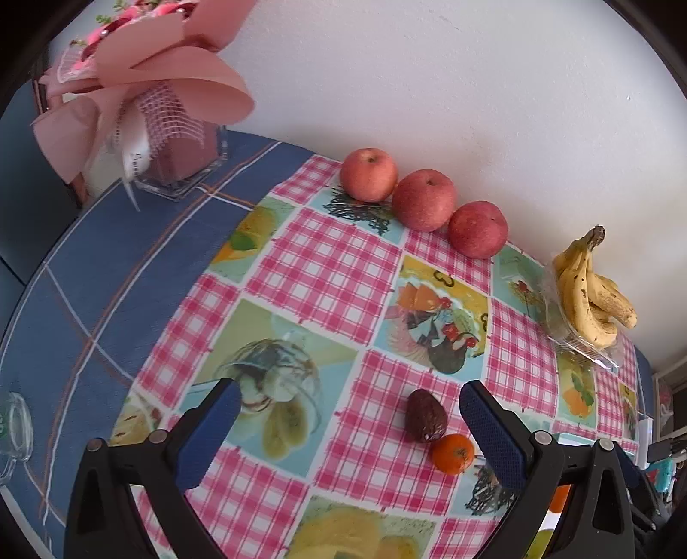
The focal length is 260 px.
How far is the spot at pixel [309, 299] from me, looking through this camera?
a: 23.2 cm
b: 47.1 cm
=> a
Which one is closer up, the spot at pixel [521, 398] or the spot at pixel [386, 192]?
a: the spot at pixel [521, 398]
b: the spot at pixel [386, 192]
=> a
Tell me how far into the scene the spot at pixel [469, 123] sits, measured from the camera.
a: 46.7 cm
b: 87.1 cm
c: 162.2 cm
d: 25.1 cm
=> d
Give the depth of the spot at pixel [281, 470] relative to the camera.
a: 3.6 cm
b: 9.9 cm
c: 16.4 cm
d: 6.0 cm
=> c
What's the straight distance from the spot at pixel [208, 102] over to the spot at pixel [309, 299]?
a: 18.8 cm
b: 30.0 cm
c: 11.7 cm
d: 47.9 cm
=> a
Do you think the spot at pixel [208, 102] or the spot at pixel [422, 299] is closer to the camera?
a: the spot at pixel [422, 299]
b: the spot at pixel [208, 102]
=> b
